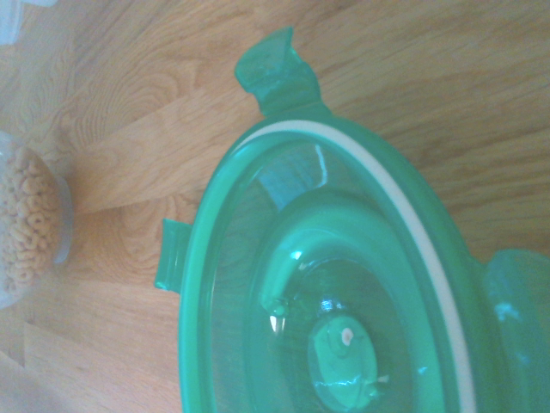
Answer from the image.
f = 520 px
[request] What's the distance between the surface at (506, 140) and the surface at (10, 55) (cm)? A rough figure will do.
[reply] approx. 60 cm
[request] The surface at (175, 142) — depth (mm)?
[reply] approx. 275 mm
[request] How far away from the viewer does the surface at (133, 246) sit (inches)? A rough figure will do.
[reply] approx. 13 in
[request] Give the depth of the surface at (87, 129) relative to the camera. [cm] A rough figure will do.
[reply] approx. 39 cm
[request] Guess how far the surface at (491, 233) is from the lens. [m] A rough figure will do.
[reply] approx. 0.13 m
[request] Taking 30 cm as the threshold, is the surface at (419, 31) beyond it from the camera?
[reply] no
